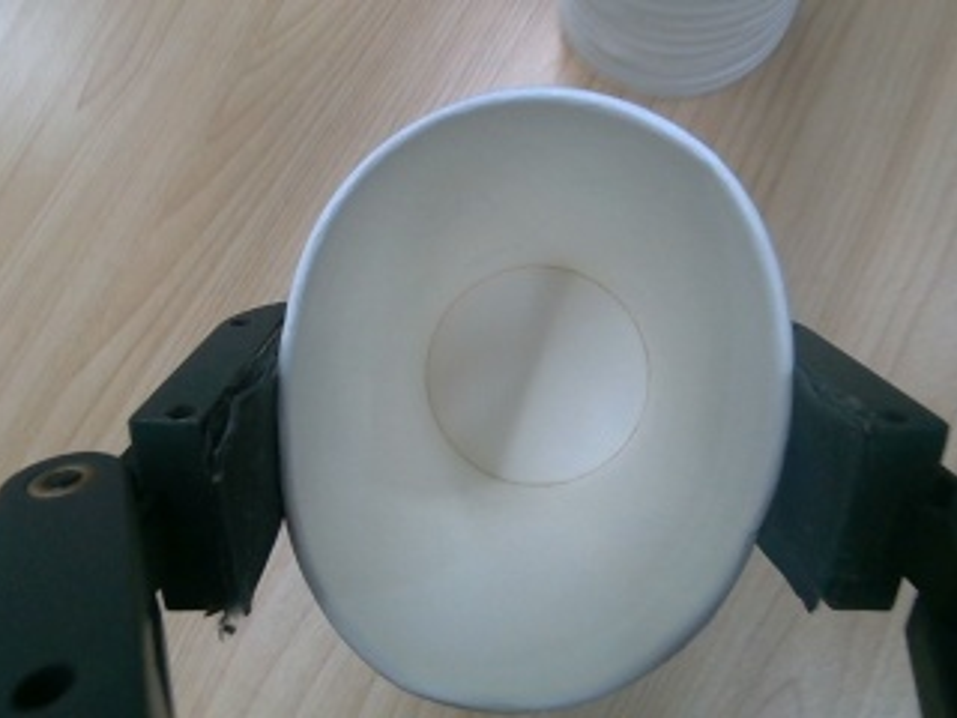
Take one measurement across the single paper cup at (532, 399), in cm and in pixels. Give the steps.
Real span ~ 6.4 cm
Edges: (282, 399), (788, 399)
Span in the image = 788 - 282 = 506 px
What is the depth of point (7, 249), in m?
0.228
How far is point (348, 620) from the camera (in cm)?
8.0
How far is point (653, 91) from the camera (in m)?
0.198
